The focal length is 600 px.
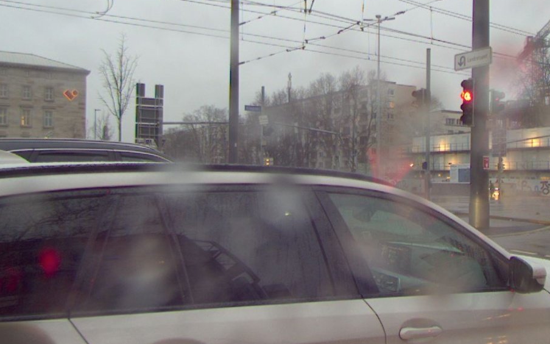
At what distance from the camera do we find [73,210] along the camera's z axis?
202 centimetres

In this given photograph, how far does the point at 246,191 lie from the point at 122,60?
21.1 m

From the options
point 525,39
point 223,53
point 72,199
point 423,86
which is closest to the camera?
point 72,199

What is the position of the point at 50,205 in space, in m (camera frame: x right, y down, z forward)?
(-0.73, 0.10, 2.00)

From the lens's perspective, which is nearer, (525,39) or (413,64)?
(525,39)

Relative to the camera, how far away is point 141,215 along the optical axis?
83.6 inches

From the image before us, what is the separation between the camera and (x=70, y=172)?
6.63 ft

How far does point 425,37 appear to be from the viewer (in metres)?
14.8

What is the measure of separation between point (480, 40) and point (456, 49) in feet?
2.27

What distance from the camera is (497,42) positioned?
1412 cm

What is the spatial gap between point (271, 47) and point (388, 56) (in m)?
8.96

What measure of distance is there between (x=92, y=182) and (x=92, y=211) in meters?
0.09

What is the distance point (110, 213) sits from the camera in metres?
2.03

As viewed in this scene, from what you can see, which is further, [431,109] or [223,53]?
[223,53]

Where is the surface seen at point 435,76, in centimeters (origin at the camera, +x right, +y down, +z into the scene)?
(407, -232, 1501)

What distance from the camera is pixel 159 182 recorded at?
2.12 m

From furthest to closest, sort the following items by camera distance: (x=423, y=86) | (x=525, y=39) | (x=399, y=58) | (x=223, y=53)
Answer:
(x=223, y=53)
(x=423, y=86)
(x=399, y=58)
(x=525, y=39)

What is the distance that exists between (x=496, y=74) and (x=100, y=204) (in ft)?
45.0

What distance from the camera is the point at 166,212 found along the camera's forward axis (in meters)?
2.20

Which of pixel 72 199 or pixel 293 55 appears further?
pixel 293 55

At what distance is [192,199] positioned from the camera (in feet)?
7.19

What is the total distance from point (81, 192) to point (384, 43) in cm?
1374

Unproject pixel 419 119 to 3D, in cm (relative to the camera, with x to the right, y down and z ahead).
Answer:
(384, -135, 1579)
